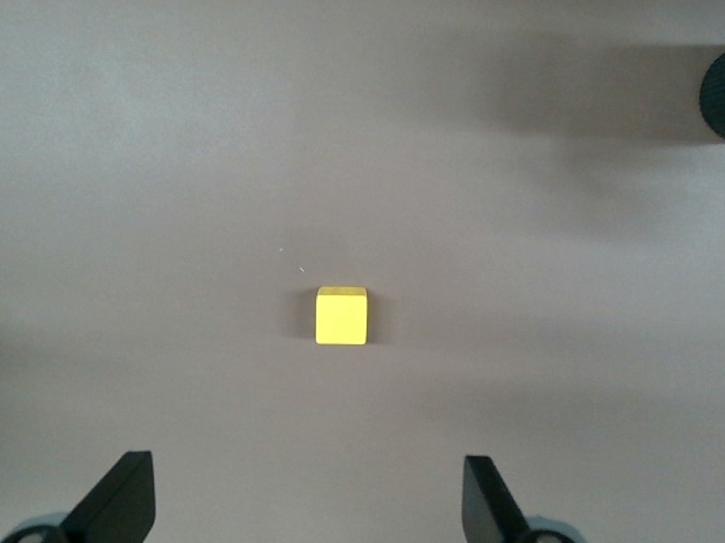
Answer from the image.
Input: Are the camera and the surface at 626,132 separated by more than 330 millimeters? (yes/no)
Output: yes
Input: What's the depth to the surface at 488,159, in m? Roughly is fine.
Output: Its depth is about 0.55 meters.
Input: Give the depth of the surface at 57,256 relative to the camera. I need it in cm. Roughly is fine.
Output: It's roughly 56 centimeters from the lens.
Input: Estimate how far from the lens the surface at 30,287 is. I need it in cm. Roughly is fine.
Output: 56 centimeters or so.
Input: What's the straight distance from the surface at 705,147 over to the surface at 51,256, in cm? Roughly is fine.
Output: My estimate is 70 centimeters.
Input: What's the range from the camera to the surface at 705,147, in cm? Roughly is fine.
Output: 55 centimeters or so.
